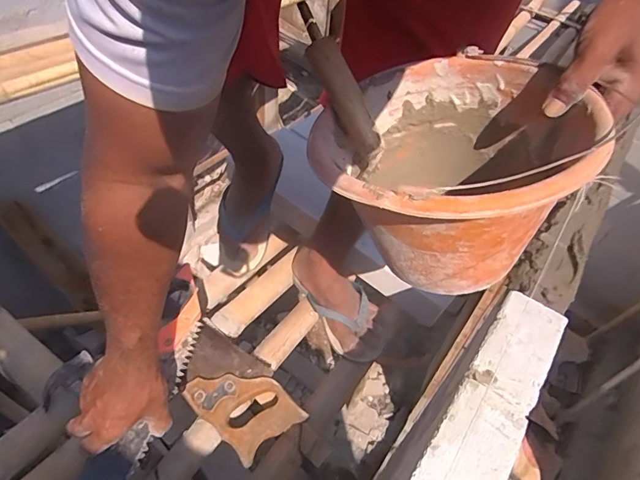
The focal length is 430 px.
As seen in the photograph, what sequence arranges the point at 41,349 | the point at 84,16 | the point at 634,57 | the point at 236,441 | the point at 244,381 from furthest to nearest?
the point at 41,349, the point at 244,381, the point at 236,441, the point at 634,57, the point at 84,16

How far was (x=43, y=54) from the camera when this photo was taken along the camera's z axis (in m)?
1.391

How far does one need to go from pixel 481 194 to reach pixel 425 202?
0.040 m

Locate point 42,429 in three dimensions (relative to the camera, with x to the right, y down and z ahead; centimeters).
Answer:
(-41.8, 28.6, 64.6)

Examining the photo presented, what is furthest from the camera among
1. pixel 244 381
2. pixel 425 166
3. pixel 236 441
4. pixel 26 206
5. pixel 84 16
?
pixel 26 206

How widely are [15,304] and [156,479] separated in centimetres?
185.7

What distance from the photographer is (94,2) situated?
23.9 centimetres

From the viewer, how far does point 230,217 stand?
819 millimetres

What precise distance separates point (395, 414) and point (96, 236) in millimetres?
2678

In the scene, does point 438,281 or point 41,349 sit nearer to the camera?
point 438,281

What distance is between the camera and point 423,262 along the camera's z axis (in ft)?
1.382

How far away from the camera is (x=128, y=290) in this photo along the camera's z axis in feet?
1.298

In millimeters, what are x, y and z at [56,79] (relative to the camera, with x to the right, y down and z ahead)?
(-876, -532, 1422)

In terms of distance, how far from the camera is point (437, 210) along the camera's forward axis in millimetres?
321

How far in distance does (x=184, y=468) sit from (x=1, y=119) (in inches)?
75.31

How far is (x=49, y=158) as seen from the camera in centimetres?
214.6

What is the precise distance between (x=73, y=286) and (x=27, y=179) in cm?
60.2

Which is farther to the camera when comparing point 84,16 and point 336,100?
point 336,100

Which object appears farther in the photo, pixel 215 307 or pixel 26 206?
pixel 26 206

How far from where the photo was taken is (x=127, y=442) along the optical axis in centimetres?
53.4

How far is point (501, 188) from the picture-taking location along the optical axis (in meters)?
0.314

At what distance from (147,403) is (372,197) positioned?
1.167ft

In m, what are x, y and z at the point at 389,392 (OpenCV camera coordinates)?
(0.448, 0.984, 2.768)
